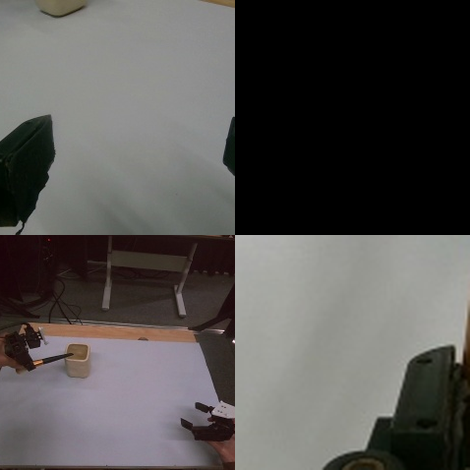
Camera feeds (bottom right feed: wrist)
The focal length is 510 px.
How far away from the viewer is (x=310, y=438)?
0.922ft

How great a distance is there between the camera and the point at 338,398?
0.27 meters

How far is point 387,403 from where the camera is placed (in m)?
0.26

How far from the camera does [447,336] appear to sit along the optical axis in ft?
0.81

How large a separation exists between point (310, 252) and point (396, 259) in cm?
4.3

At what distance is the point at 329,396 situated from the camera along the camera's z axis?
27.3cm

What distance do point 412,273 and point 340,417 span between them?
0.09 m

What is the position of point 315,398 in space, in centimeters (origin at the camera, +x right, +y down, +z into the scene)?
(-1.8, 2.5, 27.6)

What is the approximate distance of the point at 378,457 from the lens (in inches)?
2.99

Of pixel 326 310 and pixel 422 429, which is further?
pixel 326 310

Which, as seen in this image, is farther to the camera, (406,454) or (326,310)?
(326,310)

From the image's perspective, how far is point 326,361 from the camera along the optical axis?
0.884ft

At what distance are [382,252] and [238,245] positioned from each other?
0.243ft

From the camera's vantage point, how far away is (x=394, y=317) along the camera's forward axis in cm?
25.3

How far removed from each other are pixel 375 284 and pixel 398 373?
0.05 m

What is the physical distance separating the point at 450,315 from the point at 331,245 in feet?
0.22

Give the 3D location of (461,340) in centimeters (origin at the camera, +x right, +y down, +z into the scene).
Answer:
(5.4, -0.6, 24.4)

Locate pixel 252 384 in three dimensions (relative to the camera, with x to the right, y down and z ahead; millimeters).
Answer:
(-51, 18, 285)

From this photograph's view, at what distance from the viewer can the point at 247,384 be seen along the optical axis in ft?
0.94
